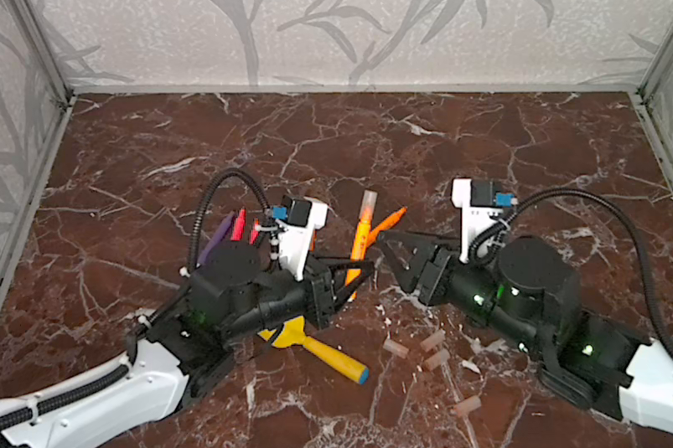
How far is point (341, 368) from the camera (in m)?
0.86
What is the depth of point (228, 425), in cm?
83.6
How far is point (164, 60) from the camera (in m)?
1.23
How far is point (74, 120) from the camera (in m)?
1.20
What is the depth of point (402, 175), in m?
1.11
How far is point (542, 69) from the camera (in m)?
1.26
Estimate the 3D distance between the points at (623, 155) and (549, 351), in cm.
68.6
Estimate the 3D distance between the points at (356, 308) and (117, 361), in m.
0.45
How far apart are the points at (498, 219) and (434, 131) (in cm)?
52.8
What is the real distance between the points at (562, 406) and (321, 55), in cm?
73.6
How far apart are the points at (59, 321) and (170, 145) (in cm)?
36.5
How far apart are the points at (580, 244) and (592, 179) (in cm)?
14.4
